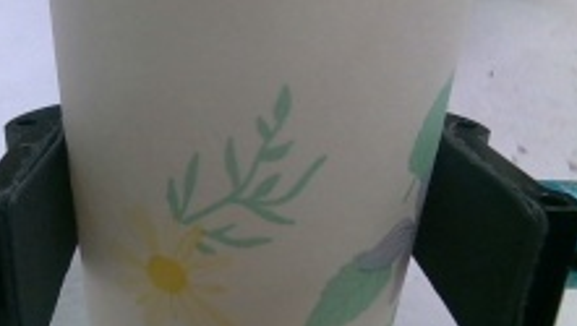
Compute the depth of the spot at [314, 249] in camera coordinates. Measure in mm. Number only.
75

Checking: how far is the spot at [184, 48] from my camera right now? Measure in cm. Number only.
6.2

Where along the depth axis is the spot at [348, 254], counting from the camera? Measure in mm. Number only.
78

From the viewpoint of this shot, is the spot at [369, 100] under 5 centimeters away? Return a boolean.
False

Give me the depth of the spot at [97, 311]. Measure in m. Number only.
0.088

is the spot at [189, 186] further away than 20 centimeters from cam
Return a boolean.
False

